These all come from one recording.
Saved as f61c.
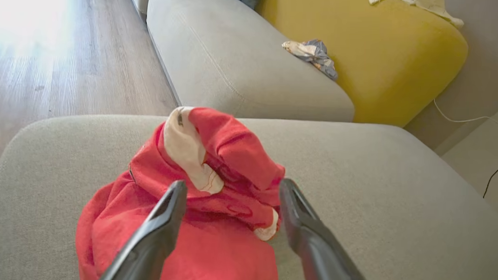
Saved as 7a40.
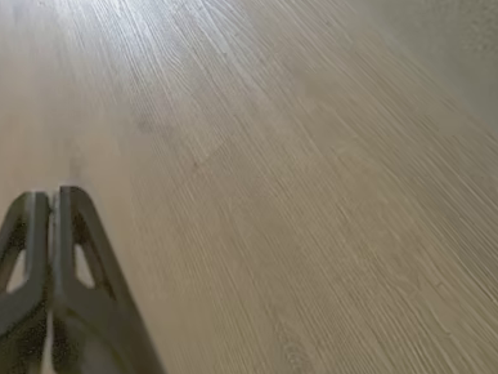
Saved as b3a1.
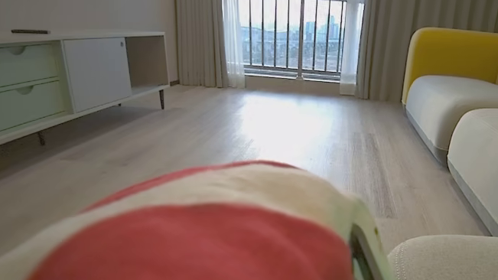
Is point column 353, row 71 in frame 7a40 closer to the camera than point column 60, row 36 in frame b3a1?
Yes.

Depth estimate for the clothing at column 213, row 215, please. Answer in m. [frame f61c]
0.218m.

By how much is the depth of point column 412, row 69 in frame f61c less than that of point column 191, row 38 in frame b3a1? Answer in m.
2.882m.

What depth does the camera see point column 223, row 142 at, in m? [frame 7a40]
0.827m.

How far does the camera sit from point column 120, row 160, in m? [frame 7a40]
0.964m.

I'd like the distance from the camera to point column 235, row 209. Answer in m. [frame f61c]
0.206m.

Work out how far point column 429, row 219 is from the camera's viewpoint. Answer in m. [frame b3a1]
1.221m.

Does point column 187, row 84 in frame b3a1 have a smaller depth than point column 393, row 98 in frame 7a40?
No.

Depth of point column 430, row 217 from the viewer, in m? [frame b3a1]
1.232m.

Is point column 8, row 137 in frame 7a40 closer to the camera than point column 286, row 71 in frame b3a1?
Yes.

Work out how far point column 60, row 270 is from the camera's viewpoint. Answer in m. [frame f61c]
0.192m.

